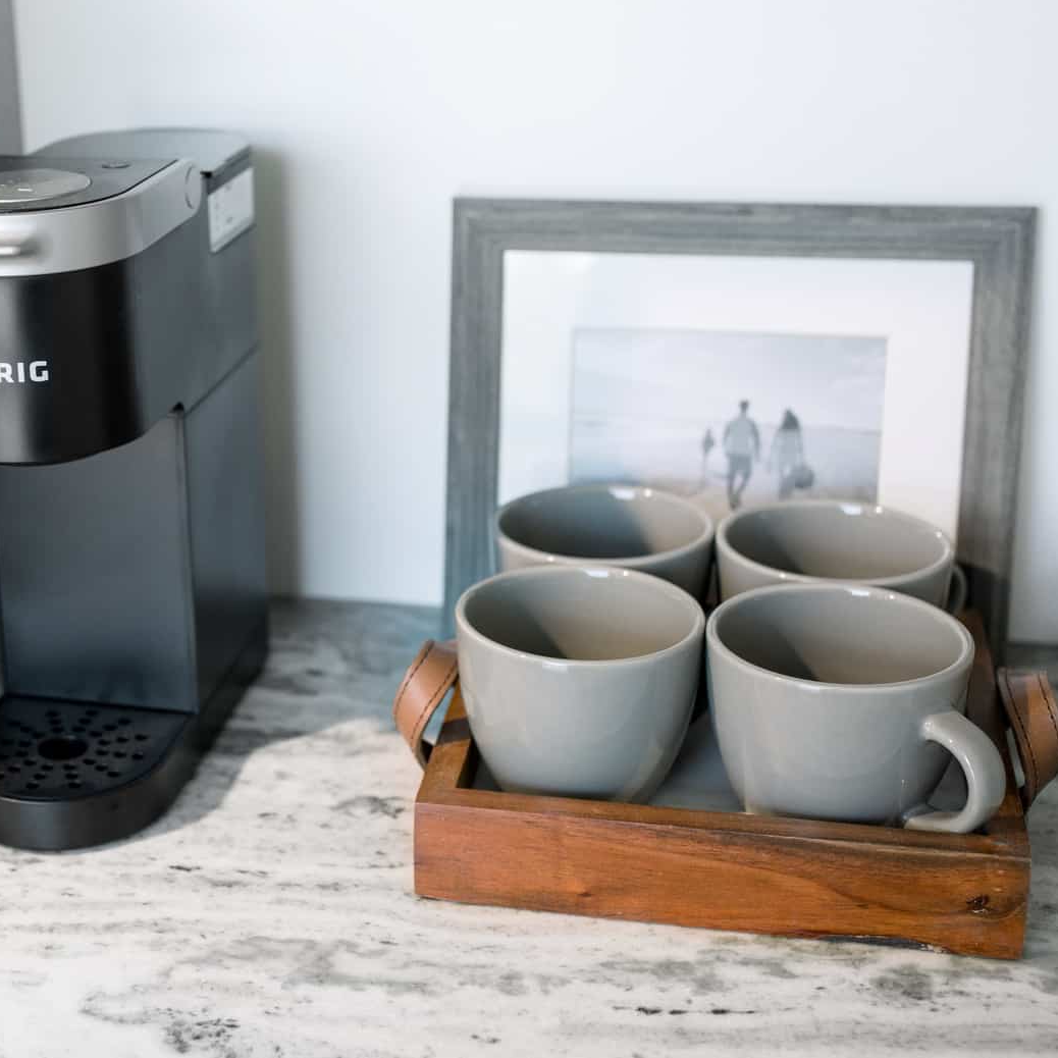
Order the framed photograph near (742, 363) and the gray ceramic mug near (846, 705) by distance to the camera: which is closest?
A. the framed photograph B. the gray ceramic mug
B

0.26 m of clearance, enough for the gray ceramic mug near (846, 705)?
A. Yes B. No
A

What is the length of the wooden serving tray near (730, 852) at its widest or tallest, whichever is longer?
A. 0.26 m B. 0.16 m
A

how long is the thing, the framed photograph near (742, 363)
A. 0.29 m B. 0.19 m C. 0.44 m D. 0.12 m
A

